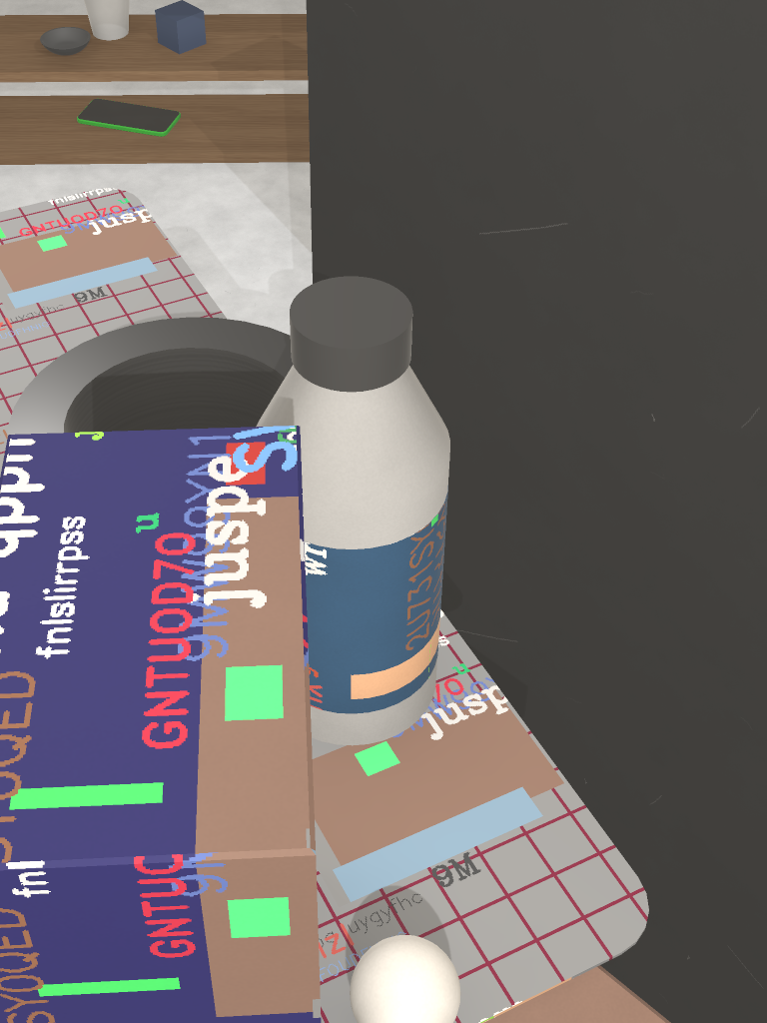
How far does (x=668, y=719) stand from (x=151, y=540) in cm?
66.6

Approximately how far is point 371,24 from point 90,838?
0.628 metres

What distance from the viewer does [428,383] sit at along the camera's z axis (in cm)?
88.3

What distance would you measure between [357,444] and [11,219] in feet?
1.097

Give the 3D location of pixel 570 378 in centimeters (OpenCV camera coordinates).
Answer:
(10.2, -7.3, 79.0)

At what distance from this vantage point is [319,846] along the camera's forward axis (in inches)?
15.81

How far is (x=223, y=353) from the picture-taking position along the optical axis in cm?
48.7

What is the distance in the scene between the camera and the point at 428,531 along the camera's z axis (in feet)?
1.246

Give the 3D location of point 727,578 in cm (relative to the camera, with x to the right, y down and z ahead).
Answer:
(18.6, 3.6, 78.1)

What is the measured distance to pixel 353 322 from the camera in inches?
13.69

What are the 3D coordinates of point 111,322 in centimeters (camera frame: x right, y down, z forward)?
(-10.9, -7.6, 57.7)

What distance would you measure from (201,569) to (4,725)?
45mm

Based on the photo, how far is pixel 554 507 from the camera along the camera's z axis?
0.856m

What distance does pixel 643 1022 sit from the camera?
0.367 m

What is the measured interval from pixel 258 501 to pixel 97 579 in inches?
1.34

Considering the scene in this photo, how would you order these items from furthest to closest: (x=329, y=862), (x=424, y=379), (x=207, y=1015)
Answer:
(x=424, y=379) → (x=329, y=862) → (x=207, y=1015)

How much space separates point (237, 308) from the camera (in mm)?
2019

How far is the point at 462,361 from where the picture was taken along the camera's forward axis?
84.9 centimetres

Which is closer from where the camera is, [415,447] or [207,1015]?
[207,1015]

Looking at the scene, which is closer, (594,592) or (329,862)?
(329,862)

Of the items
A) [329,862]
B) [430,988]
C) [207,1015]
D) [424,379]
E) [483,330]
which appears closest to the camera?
[207,1015]

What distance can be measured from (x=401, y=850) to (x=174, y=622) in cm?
17.5
